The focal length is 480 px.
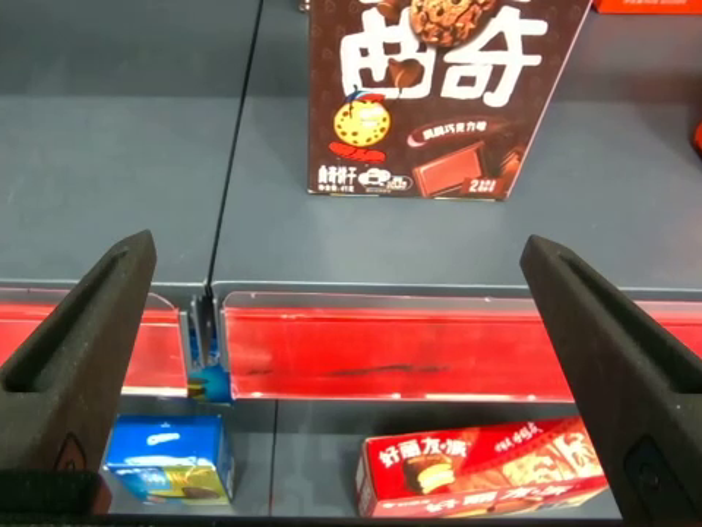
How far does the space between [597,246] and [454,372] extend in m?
0.093

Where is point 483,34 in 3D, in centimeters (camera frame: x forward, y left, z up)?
(19.5, -5.2, 9.2)

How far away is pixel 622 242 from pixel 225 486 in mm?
465

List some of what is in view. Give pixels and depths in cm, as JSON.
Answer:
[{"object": "cookie box", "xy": [435, 95], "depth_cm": 21.3}]

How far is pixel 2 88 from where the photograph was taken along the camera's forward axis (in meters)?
0.273

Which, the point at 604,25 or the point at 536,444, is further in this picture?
the point at 536,444

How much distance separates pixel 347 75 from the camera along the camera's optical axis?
20.1 centimetres

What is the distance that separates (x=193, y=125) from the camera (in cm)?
26.7

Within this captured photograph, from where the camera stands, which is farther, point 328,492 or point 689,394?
point 328,492

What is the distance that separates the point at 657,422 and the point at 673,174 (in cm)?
24.9

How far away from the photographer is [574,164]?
27.6cm

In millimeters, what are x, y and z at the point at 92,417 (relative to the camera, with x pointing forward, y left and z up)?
(79, 45, -27)

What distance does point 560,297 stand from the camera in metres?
0.107

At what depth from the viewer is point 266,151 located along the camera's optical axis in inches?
10.23

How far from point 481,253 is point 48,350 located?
0.632ft

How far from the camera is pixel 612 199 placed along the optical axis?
262 mm

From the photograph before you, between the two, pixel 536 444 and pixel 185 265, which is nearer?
pixel 185 265

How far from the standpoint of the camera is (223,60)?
306 mm
